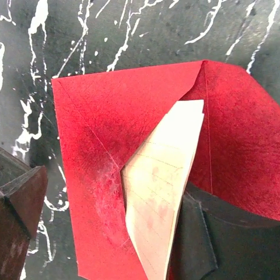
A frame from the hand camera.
Question: Figure out whether the letter seen at column 158, row 198 lies left or right of the hand.
Answer: I'm going with right.

Question: Tell me how far into the scene the envelope seen at column 263, row 157 sits, measured from the camera.
Answer: I'd say 0.119 meters.

Question: What is the lateral distance, with direction, from the gripper tips to the envelope seen at column 263, row 157?
Answer: Approximately 0.078 meters to the right.

